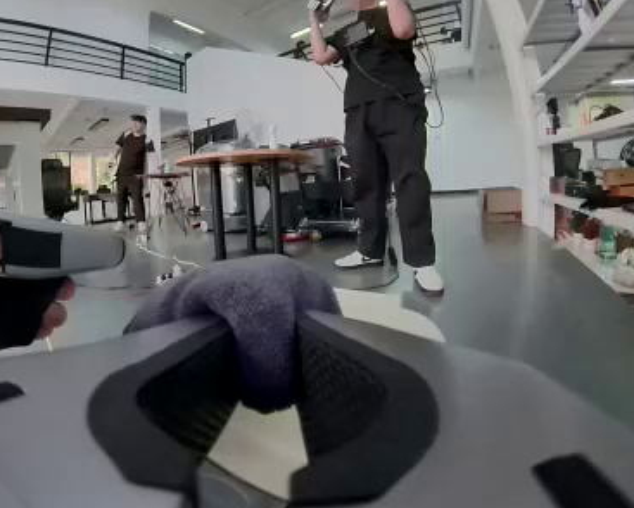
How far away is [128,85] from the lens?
11.675ft

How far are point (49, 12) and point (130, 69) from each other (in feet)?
6.829

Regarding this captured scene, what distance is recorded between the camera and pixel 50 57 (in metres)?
2.173

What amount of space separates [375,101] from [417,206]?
56.5 centimetres

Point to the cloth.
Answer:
[237,291]

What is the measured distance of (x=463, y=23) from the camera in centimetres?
267.9

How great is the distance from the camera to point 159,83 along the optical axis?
4.294 metres

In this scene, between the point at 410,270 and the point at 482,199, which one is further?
the point at 482,199

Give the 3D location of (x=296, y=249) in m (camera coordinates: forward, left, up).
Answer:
(2.114, 0.163, 0.032)

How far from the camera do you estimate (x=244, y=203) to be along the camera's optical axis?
102.63 inches

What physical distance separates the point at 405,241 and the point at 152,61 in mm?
6176

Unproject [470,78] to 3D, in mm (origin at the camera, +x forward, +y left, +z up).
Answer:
(4353, -3385, 3337)

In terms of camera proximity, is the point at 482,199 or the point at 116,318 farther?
the point at 482,199

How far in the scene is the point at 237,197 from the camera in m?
2.603

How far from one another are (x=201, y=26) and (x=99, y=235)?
772.7 cm

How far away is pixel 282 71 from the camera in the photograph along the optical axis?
3.522 metres

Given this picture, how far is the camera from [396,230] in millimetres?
2552

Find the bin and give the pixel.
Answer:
(394, 313)

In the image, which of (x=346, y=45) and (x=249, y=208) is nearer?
(x=346, y=45)
